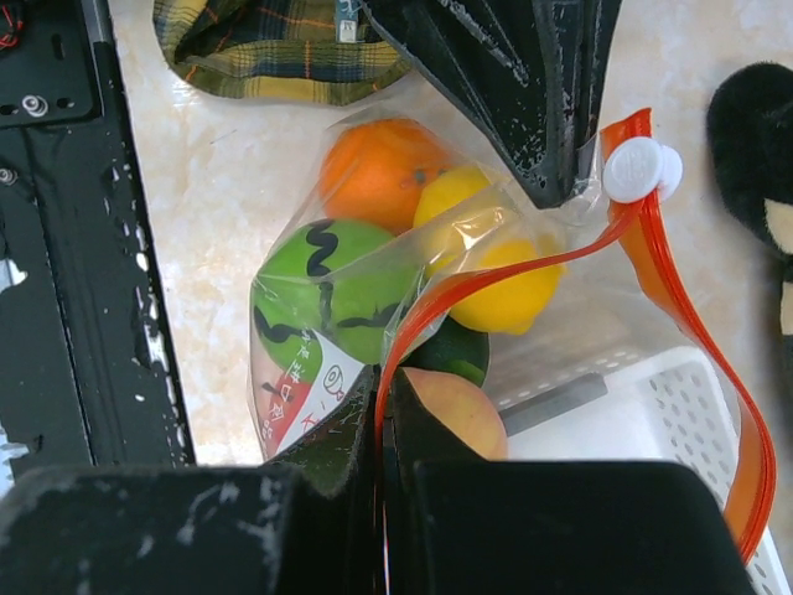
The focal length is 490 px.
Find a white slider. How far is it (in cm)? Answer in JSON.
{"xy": [642, 166], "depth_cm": 11.3}
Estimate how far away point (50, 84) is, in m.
0.310
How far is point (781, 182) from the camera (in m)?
0.295
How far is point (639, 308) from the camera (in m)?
0.362
